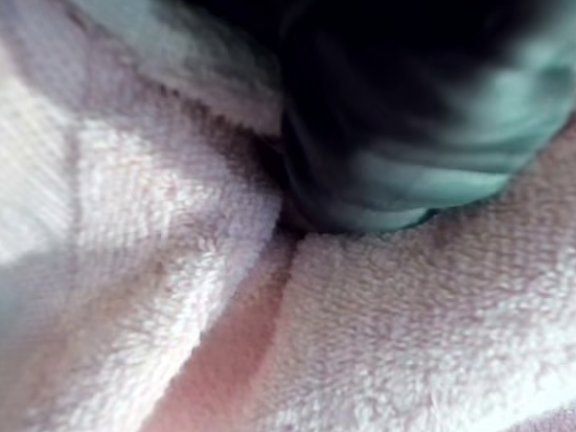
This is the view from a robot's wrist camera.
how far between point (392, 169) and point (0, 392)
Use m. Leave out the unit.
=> 0.11
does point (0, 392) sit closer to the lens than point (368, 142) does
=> No
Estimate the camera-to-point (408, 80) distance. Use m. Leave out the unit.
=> 0.05
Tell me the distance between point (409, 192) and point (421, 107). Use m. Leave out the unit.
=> 0.02
